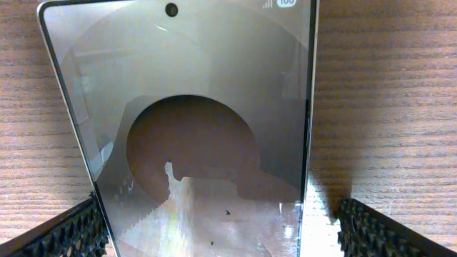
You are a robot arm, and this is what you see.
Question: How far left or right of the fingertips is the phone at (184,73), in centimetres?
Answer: Left by 1.3 cm

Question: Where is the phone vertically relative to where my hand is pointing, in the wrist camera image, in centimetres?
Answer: Up by 5.6 cm

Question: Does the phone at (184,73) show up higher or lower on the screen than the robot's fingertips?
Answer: Higher

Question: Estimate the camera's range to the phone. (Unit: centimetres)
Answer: 7.1 cm

